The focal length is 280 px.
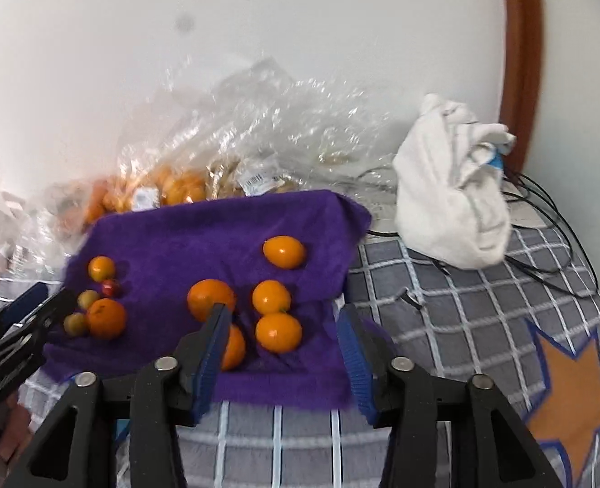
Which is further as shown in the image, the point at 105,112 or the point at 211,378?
the point at 105,112

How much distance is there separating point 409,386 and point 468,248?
7.88 inches

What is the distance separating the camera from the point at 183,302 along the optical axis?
0.258 meters

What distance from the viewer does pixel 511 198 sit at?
12.93 inches

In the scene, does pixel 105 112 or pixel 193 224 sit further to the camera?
pixel 105 112

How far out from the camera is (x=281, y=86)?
0.349m

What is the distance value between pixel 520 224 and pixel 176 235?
45.5 cm

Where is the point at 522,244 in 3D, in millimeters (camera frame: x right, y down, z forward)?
(276, 3, 264)

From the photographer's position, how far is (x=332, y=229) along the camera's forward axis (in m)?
0.271

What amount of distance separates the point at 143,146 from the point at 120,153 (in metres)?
0.046

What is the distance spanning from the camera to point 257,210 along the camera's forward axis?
0.313m

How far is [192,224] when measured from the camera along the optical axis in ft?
1.058

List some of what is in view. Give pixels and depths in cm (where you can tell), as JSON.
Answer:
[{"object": "lone orange", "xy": [284, 251], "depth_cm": 26.2}, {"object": "orange star", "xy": [569, 380]}, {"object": "grey checked blanket", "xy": [460, 339], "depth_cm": 20.1}, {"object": "crumpled white cloth", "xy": [451, 212], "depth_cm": 22.4}]

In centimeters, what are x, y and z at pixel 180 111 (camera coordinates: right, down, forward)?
(-17.6, -19.7, 35.6)

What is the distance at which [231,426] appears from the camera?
0.177 meters

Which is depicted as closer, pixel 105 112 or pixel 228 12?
pixel 228 12

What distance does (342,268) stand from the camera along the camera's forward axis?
0.234 meters

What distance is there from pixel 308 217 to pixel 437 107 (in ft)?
0.969
